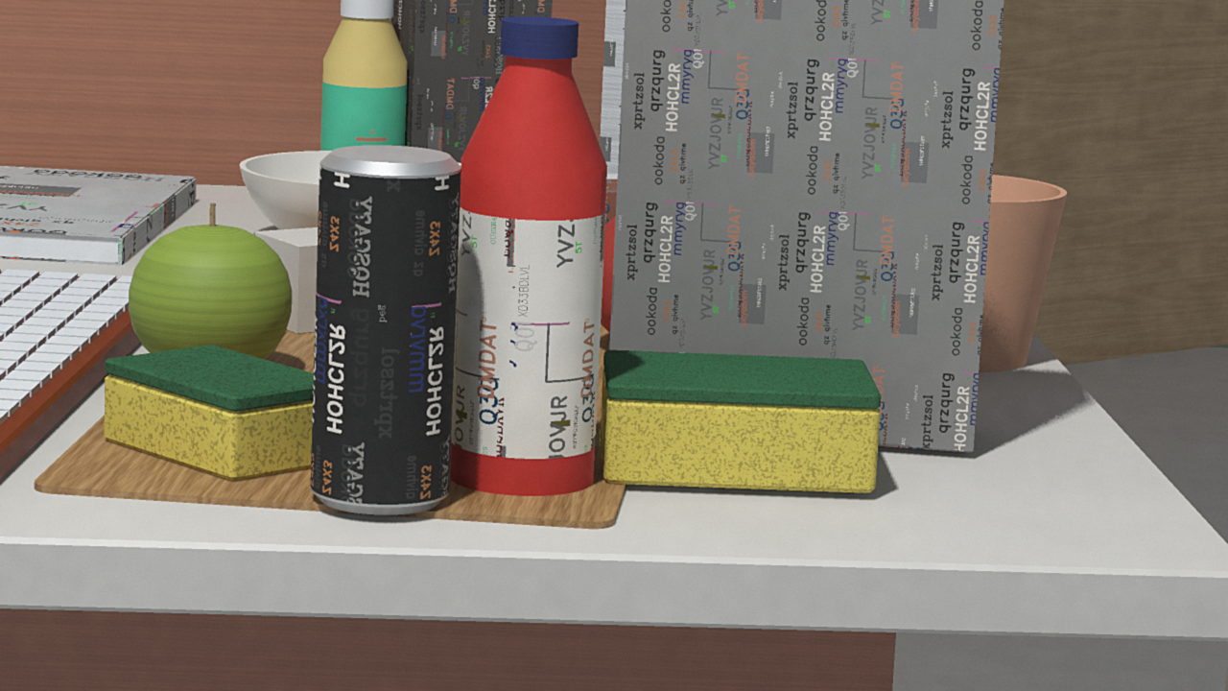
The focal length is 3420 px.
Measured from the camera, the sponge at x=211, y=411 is 4.4 feet away.
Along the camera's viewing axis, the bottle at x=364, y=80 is 6.4 feet out.
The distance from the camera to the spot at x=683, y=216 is 4.7 feet.
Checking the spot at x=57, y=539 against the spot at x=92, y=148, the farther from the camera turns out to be the spot at x=92, y=148.
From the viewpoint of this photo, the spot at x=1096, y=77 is 19.7 feet away.
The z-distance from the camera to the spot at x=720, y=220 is 4.7 feet.
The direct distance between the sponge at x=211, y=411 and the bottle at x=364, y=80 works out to 2.1 feet.
